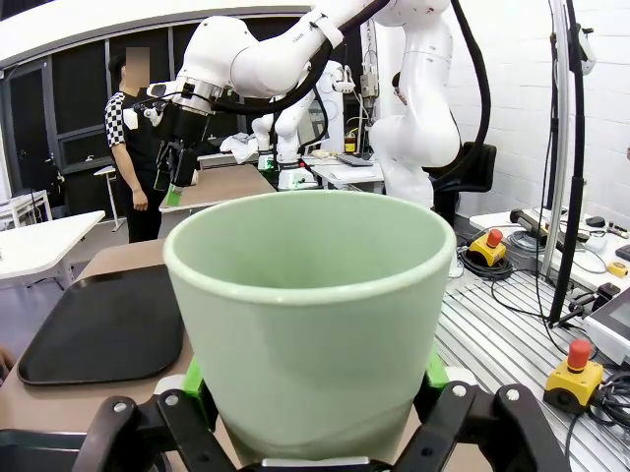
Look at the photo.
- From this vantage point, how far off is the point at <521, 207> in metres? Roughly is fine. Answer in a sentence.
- The depth is 2.7 m.
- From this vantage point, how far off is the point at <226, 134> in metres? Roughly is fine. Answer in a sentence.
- The depth is 4.3 m.
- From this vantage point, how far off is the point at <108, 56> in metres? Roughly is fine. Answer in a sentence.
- The depth is 3.5 m.
